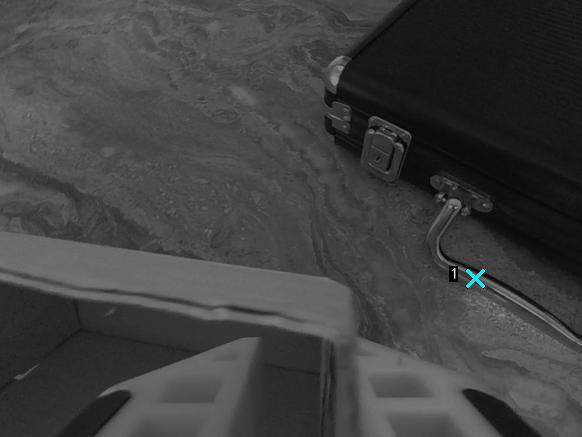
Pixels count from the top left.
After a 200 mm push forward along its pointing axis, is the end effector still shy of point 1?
No.
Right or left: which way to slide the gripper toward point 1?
right
